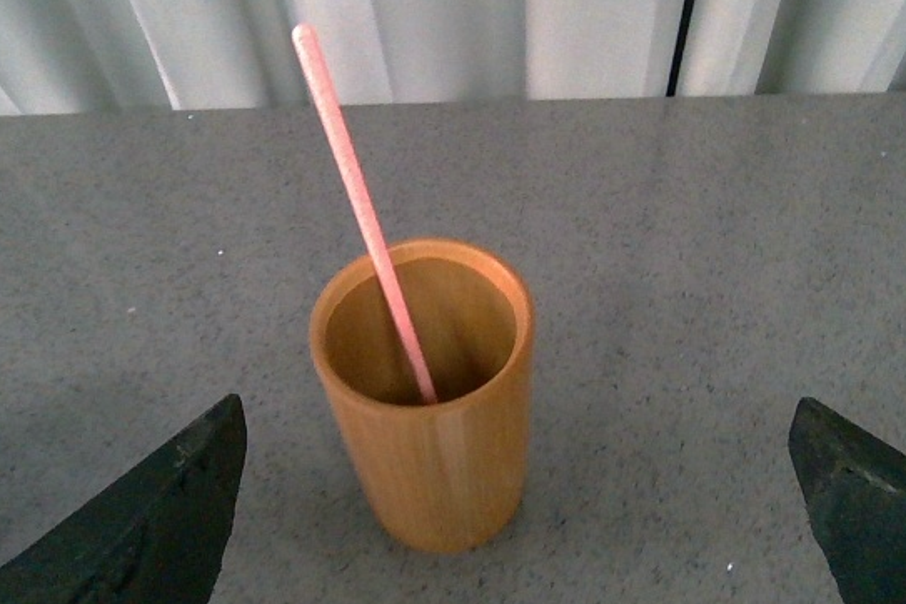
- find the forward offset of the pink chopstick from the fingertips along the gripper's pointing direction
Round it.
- 6 inches
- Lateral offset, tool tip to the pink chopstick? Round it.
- 2 inches to the left
